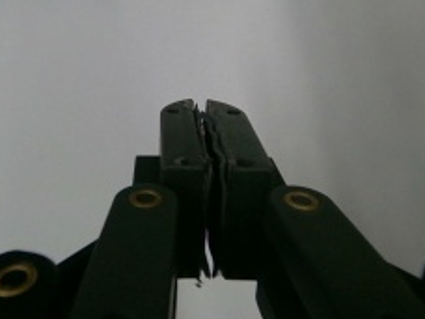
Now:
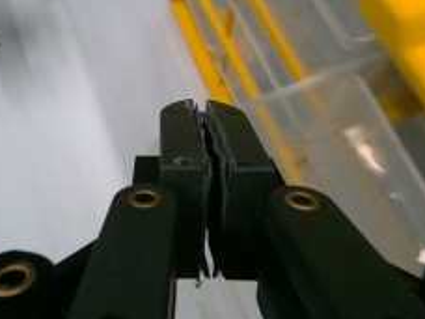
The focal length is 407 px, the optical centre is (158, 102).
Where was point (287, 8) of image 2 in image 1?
out of view
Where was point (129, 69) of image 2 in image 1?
out of view
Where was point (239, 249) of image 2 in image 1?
on the gripper
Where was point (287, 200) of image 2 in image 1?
on the gripper
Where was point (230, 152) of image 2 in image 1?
on the gripper
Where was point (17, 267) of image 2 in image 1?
on the gripper
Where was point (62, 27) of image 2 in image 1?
out of view
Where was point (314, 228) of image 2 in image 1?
on the gripper
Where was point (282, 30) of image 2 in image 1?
out of view
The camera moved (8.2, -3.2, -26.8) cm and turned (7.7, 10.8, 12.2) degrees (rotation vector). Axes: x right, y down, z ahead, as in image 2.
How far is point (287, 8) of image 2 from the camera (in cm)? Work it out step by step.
Same point in image 1: out of view, so can't triangulate
Depth by eye ≈ 21.4 cm
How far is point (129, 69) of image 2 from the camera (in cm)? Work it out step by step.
Same point in image 1: out of view, so can't triangulate
Depth by eye ≈ 48.7 cm
